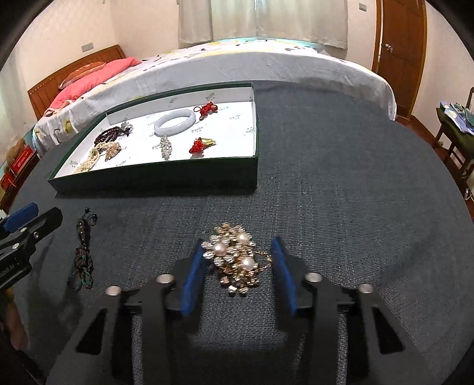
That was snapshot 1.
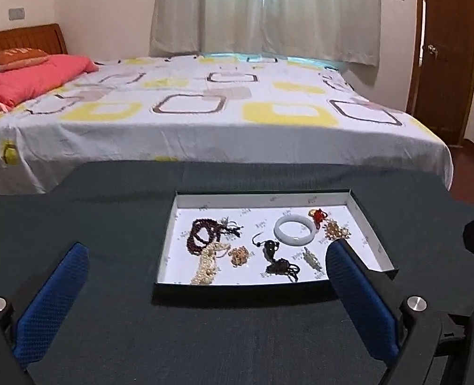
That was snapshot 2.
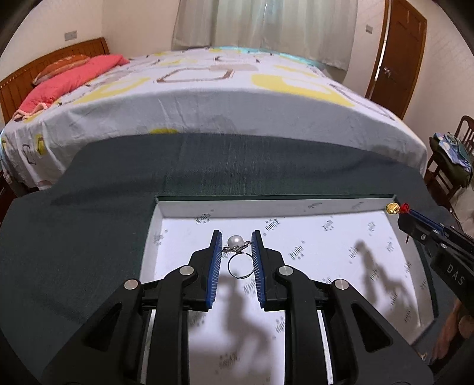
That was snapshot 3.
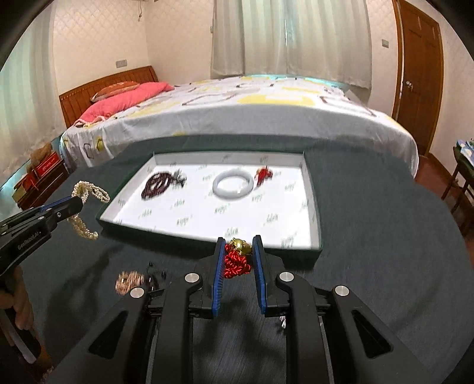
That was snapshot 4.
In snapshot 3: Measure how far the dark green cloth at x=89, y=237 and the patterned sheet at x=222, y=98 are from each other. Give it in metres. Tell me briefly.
Best guess: 0.336 metres.
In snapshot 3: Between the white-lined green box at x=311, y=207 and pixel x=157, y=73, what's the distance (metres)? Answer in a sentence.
The distance is about 0.663 metres.
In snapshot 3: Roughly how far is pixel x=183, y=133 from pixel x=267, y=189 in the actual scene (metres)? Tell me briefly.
Looks like 0.212 metres.
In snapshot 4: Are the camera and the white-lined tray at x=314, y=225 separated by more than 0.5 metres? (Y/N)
N
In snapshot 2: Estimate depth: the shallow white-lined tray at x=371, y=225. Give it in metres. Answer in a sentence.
I'd estimate 0.440 metres.
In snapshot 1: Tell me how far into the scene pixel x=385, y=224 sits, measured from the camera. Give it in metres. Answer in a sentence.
It's roughly 0.127 metres from the lens.
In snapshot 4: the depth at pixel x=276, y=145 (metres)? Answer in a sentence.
It's 0.447 metres away.
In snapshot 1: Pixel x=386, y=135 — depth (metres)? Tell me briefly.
Roughly 0.223 metres.
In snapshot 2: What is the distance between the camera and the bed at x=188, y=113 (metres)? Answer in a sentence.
The camera is 0.794 metres from the bed at x=188, y=113.
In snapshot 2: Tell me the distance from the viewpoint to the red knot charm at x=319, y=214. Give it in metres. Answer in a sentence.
It's about 0.498 metres away.
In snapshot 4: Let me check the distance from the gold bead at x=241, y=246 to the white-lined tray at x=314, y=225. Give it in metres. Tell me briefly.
0.130 metres
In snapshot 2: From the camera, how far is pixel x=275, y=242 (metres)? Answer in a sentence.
It's roughly 0.443 metres from the lens.
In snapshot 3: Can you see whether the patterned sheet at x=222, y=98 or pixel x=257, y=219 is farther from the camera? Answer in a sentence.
The patterned sheet at x=222, y=98 is deeper.
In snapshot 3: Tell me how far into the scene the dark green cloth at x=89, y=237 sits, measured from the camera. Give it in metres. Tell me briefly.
About 0.165 metres.
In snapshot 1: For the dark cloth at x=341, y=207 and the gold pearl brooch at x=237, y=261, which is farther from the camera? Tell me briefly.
Farther: the dark cloth
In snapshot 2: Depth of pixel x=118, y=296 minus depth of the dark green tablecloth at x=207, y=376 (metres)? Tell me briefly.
Around 0.078 metres, I think.
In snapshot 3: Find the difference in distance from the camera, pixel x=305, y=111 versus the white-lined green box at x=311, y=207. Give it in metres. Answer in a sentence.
Pixel x=305, y=111 is farther by 0.140 metres.
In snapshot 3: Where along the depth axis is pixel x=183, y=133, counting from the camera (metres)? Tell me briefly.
About 0.349 metres from the camera.
